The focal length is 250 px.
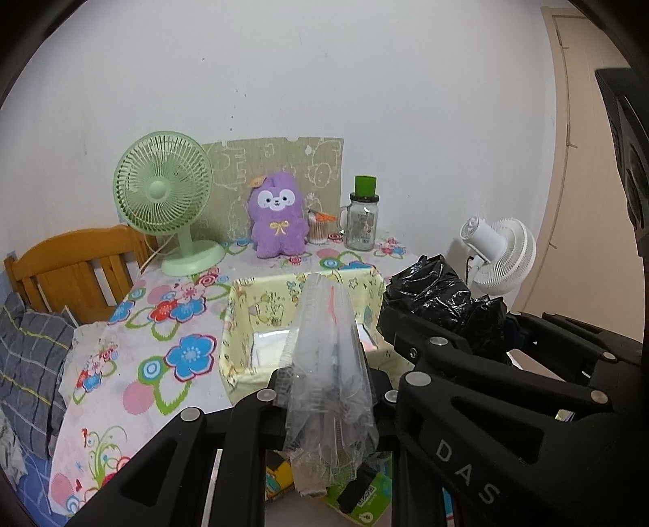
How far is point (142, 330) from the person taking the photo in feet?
1.124

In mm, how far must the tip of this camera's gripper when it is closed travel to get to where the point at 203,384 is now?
235

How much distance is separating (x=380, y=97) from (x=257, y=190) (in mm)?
437

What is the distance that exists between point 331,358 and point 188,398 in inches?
10.38

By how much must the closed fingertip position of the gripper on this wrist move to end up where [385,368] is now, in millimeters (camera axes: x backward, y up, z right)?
(-91, -46, 56)

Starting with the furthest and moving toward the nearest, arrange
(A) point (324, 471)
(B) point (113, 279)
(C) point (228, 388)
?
(B) point (113, 279)
(C) point (228, 388)
(A) point (324, 471)

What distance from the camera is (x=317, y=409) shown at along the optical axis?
0.243 feet

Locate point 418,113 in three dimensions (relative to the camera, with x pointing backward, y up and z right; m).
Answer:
(-0.588, 0.513, 0.275)

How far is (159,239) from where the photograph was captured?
0.613m

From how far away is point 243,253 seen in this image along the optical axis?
60.3 centimetres

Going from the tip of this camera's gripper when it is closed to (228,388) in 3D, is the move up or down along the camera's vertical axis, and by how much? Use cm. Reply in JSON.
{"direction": "down", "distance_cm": 5.5}

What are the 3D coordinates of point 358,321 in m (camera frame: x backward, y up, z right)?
(-0.374, -0.058, 0.048)

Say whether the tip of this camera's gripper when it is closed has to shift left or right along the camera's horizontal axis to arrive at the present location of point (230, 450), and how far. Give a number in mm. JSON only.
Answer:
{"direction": "left", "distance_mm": 24}

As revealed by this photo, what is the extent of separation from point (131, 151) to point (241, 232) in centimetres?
39.9

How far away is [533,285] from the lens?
95.5 cm

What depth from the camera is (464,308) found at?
10.6 cm

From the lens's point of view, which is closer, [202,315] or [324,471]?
[324,471]

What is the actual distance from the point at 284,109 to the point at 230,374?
2.054ft

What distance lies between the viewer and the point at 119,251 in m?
0.556

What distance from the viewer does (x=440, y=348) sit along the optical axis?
79mm

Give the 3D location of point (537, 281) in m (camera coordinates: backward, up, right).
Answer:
(-0.924, 0.007, 1.058)

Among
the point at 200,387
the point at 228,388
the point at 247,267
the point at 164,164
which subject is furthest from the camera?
the point at 247,267

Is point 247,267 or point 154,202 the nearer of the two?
point 154,202

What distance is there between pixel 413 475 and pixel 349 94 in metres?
0.740

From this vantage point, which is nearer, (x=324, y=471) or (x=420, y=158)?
(x=324, y=471)

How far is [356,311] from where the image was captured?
36.5cm

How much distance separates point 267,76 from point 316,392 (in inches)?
27.52
